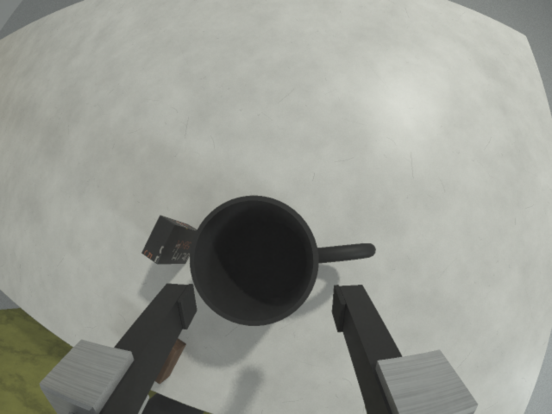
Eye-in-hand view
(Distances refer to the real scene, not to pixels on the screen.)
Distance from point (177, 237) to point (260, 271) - 7.4 cm
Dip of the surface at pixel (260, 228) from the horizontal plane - 0°
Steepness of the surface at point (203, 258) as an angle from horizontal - 89°
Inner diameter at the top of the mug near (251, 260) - 7.1 cm
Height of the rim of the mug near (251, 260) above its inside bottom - 7.3 cm
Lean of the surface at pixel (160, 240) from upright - 89°
